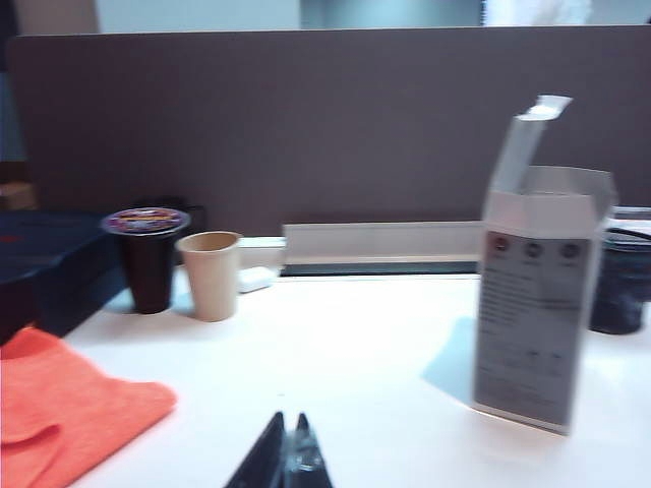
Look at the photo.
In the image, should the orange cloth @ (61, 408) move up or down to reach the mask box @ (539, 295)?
up
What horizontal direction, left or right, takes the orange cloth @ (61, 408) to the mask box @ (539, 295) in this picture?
right
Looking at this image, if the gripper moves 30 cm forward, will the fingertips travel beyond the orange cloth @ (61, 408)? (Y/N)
Y
